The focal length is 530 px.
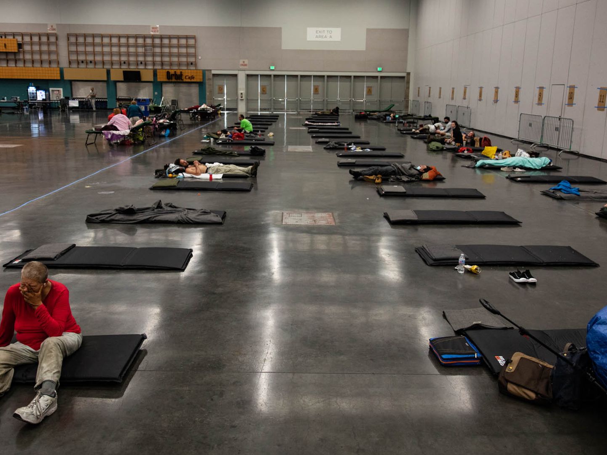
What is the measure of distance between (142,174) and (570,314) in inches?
375

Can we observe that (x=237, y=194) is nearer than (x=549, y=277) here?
No

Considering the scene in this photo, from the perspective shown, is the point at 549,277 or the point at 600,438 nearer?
the point at 600,438

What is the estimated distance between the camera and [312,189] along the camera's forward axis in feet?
35.1

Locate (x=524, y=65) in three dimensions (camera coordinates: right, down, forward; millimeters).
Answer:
(8069, -5926, 19351)

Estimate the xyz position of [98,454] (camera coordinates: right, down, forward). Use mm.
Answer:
(-1157, 1283, 2989)

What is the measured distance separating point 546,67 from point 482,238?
1284 centimetres

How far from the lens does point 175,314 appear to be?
4.85 metres

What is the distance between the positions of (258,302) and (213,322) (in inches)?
23.2

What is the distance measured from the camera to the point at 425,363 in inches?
160

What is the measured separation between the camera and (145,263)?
602cm

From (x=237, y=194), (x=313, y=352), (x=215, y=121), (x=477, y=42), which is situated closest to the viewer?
(x=313, y=352)

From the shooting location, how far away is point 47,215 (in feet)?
27.1

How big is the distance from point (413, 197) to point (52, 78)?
109 feet

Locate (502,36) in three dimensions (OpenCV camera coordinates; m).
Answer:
(8.00, -7.69, 21.29)

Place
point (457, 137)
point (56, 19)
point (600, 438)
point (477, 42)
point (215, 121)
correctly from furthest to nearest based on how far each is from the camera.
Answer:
point (56, 19)
point (215, 121)
point (477, 42)
point (457, 137)
point (600, 438)

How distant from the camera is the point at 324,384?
373cm

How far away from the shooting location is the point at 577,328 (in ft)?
15.1

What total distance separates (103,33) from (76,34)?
1707mm

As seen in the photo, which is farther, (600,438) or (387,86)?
(387,86)

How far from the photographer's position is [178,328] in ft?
15.0

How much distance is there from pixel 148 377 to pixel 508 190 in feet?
30.5

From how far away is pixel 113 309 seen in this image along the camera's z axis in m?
4.92
